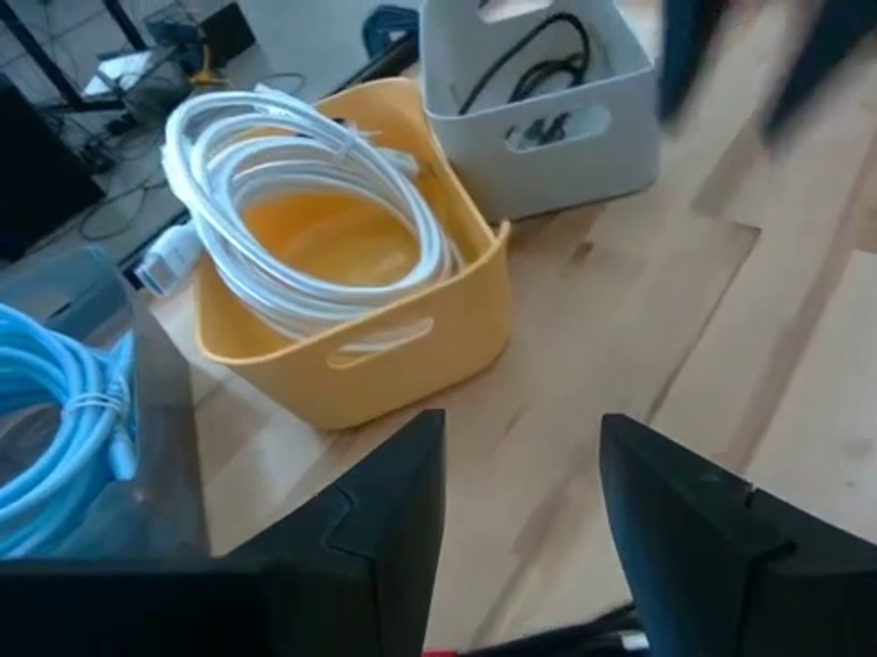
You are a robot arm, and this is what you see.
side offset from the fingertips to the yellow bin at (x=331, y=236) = 10.7 cm to the left
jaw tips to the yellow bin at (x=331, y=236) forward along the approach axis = 31.1 cm
